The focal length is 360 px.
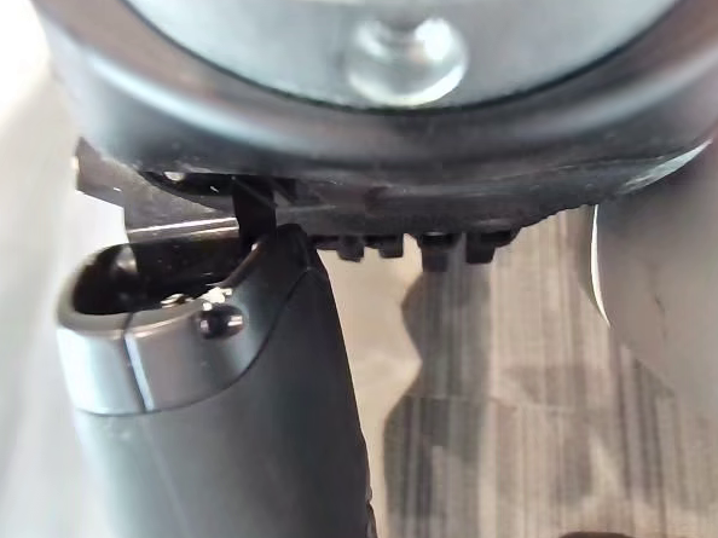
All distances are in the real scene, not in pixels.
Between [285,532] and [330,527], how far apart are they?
0.011 m

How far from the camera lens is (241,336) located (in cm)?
5.4

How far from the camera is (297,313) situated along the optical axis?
0.066 m

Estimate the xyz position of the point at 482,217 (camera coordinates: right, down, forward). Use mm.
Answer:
(27, -11, 79)

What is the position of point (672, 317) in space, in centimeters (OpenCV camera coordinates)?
(7.8, 1.2, 8.7)

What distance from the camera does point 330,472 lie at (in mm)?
69

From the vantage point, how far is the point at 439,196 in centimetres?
7.1

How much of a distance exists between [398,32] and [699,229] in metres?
0.081

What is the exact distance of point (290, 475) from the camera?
0.203 ft

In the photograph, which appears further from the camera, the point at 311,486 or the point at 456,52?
the point at 311,486

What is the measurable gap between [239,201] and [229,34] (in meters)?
0.025

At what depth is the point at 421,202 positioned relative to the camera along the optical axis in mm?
74

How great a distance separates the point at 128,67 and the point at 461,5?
0.042 metres

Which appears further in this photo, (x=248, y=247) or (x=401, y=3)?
(x=248, y=247)

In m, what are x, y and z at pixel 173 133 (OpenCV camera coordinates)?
(-0.026, -0.019, 0.052)

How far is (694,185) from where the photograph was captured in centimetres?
7.9

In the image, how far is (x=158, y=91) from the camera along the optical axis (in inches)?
1.93

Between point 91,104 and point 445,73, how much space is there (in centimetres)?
4.8

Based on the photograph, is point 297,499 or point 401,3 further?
point 297,499

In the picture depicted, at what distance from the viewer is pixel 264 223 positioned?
0.222 ft
